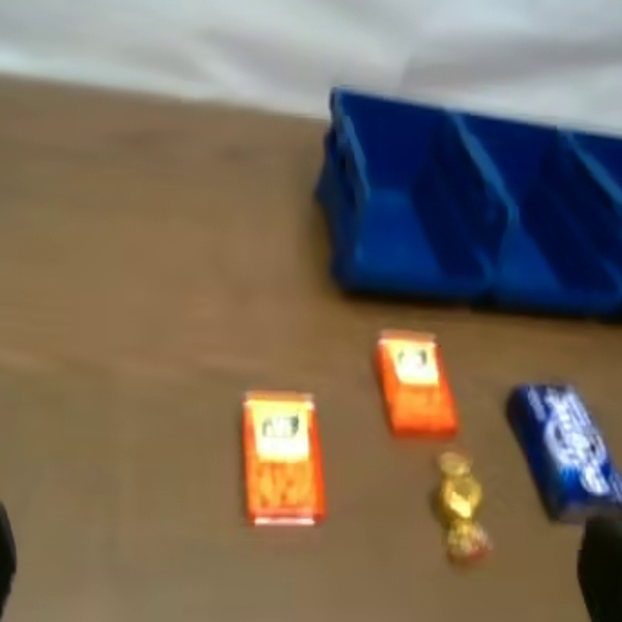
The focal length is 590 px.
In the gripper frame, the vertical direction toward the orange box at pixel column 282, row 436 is down.
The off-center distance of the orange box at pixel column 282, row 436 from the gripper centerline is 0.016 meters to the left.
